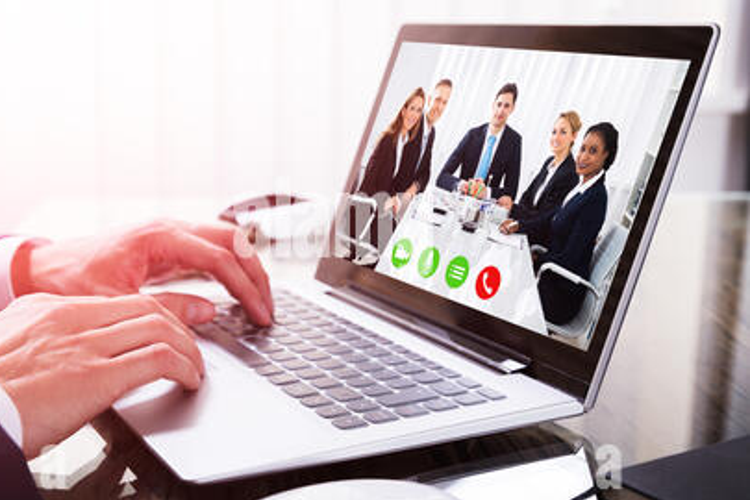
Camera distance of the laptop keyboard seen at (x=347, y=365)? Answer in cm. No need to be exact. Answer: I'd estimate 89 centimeters.
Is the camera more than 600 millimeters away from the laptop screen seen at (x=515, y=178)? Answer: yes
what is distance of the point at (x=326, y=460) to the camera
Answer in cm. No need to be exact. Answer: I'd say 76 centimeters.
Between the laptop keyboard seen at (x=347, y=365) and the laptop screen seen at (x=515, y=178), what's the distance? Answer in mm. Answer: About 163 millimeters apart.
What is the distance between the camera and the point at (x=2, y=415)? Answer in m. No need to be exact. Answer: Maybe 0.77 meters.
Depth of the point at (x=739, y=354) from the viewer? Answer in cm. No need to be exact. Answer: 97 centimeters from the camera.
